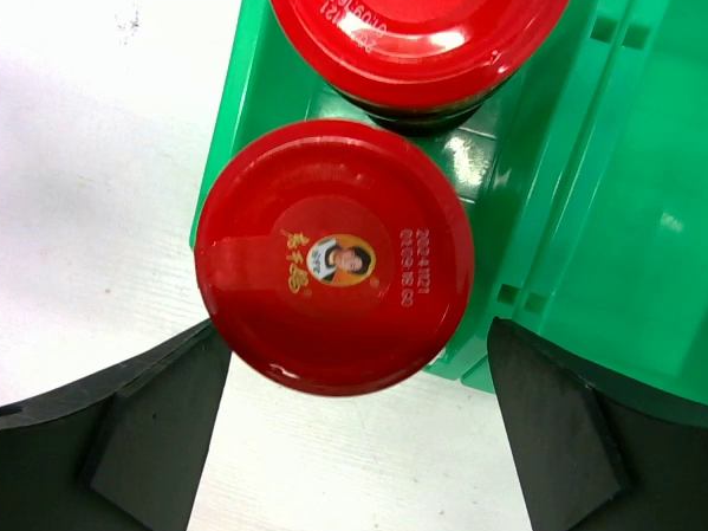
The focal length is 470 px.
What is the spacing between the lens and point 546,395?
3.97 inches

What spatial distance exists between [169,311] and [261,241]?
182mm

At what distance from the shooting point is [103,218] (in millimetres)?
259

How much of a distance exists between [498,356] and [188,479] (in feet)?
0.298

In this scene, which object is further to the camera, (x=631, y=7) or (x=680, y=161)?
(x=680, y=161)

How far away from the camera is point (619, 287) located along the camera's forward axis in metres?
0.229

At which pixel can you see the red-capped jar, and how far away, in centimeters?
(335,256), 10.5 centimeters

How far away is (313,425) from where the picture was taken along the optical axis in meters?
0.268

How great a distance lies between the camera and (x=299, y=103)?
20.9 centimetres

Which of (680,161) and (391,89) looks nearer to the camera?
(391,89)

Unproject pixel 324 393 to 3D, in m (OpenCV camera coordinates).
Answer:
(-0.007, 0.031, 0.112)

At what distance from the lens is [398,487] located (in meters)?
0.269

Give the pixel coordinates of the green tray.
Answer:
(597, 218)

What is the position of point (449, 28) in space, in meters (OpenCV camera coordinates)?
(0.019, -0.047, 0.093)

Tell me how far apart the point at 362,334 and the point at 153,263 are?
192 millimetres

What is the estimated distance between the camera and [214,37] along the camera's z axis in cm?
23.3

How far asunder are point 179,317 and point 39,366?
0.327ft

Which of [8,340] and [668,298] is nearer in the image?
[668,298]

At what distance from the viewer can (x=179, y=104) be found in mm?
242
